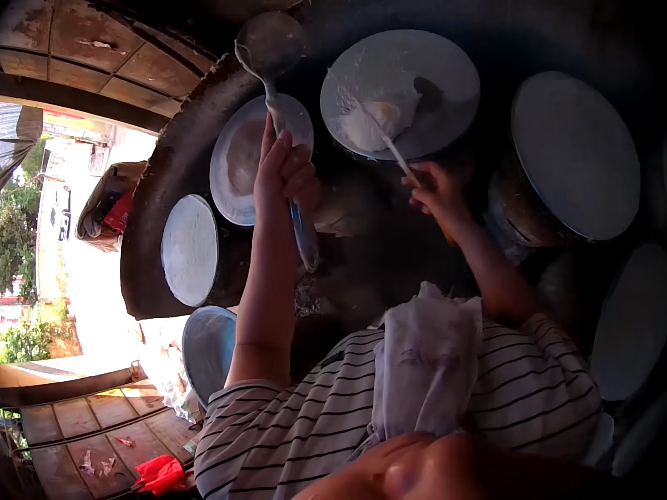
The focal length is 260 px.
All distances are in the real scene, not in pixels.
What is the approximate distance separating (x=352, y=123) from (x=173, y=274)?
2.495 feet

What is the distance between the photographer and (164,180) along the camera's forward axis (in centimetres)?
83.7

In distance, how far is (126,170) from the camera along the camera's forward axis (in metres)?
1.340

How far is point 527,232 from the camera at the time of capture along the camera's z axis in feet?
1.811

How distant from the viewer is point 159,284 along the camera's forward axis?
0.965m

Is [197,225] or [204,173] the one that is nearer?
[197,225]

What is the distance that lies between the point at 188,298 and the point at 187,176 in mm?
509

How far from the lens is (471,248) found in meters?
0.349

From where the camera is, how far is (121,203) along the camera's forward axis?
1.346 metres

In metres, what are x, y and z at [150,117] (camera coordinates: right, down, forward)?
(-1.376, -1.003, 1.373)

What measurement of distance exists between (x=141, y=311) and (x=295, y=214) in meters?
1.044

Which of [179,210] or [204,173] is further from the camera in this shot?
[204,173]

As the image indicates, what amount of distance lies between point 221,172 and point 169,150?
0.297m

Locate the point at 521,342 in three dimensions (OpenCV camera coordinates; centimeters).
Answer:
(19.9, 9.8, 20.4)

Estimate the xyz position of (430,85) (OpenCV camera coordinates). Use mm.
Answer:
(210, -343, 430)

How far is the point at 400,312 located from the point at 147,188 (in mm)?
1009

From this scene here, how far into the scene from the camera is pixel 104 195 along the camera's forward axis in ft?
3.986

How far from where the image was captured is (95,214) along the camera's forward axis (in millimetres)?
1167

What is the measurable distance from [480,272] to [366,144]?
32.1cm

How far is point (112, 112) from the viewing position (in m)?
1.364
